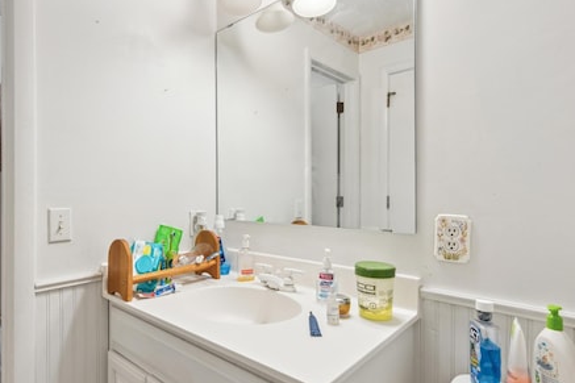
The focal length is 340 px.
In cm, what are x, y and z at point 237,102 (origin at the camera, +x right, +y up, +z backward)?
(-23, 40, -150)

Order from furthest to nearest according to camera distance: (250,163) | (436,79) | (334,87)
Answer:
(250,163) > (334,87) > (436,79)

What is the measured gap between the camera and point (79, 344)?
1.09m

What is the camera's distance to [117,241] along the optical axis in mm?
1027

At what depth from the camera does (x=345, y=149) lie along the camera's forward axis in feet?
4.01

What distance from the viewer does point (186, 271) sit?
1.20 metres

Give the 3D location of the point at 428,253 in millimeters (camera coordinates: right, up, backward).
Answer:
(394, -176, -1031)

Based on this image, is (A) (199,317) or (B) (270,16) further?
(B) (270,16)

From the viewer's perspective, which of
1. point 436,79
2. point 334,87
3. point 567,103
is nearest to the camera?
point 567,103

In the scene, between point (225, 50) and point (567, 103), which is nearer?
point (567, 103)

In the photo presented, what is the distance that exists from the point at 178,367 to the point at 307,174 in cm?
78

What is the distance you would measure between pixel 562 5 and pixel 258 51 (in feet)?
3.16

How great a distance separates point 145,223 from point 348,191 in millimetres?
775

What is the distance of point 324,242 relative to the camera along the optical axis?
1.25 metres

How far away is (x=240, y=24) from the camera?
57.6 inches

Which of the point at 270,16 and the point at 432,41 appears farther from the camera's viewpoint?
the point at 270,16

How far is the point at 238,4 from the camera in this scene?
127 cm

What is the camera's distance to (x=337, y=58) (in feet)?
4.08

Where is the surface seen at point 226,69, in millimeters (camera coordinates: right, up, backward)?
(-284, 557, -1515)

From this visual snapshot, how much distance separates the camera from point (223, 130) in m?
1.54

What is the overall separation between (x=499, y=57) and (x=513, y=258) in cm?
51

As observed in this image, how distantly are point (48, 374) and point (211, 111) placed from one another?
1.17m

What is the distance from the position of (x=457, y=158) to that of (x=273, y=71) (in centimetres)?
79
